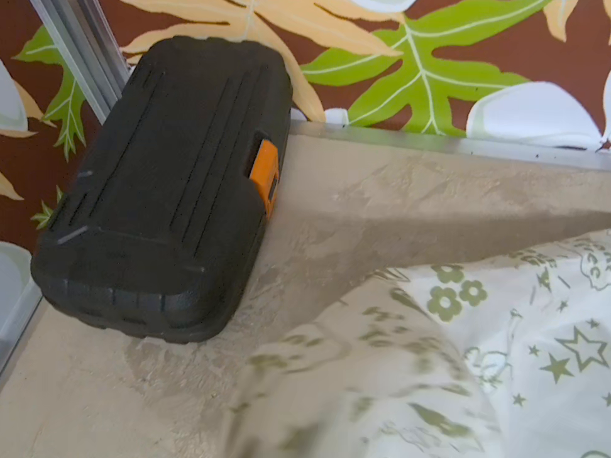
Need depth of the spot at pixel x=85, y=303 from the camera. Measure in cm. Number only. 26.1
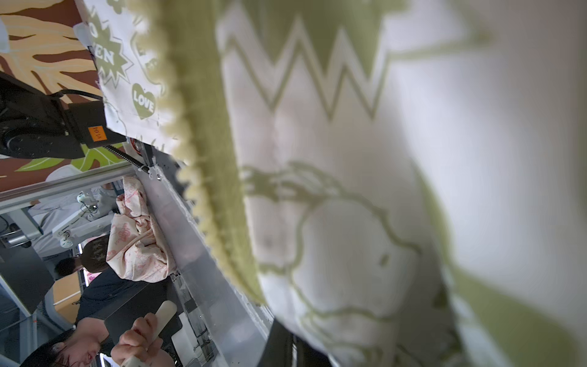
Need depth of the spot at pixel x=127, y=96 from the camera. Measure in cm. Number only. 17.5
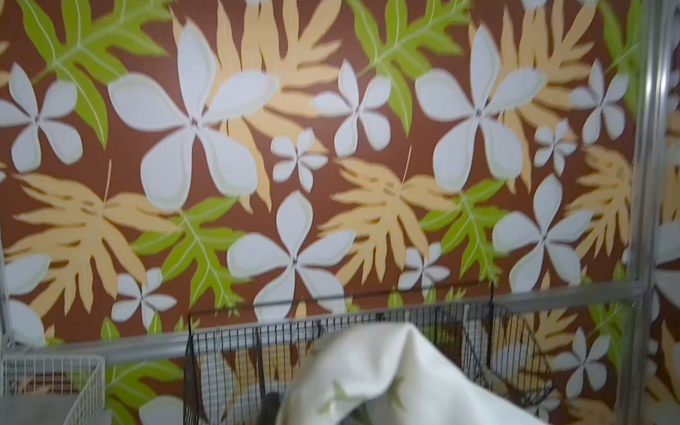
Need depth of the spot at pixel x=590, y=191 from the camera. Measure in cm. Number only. 80.6
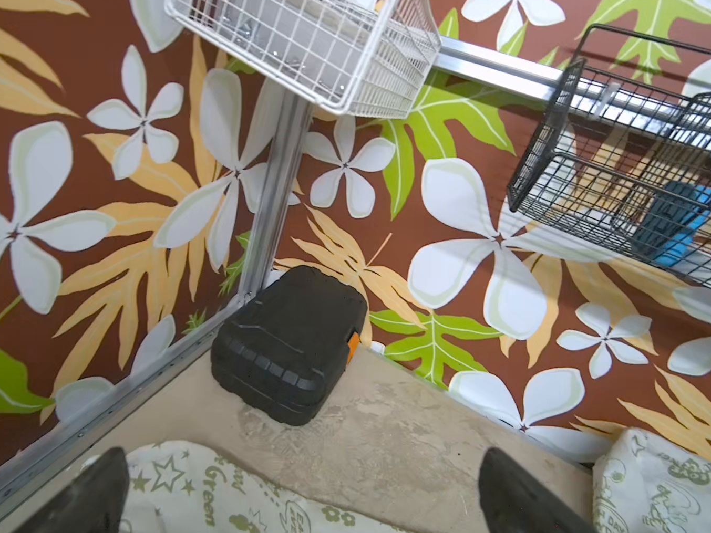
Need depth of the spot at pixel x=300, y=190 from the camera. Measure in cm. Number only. 55.8
